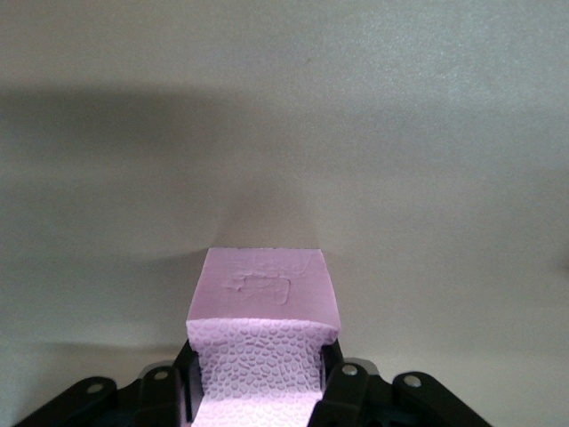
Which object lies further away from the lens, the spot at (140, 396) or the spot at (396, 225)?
spot at (396, 225)
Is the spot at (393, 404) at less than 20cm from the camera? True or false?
true
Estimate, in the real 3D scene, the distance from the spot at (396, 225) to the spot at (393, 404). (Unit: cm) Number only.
9.7
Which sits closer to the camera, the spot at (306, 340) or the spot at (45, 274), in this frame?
spot at (306, 340)
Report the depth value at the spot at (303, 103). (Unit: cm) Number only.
15.9
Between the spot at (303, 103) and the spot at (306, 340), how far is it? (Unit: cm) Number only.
10.3
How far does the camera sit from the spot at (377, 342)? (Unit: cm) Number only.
20.8
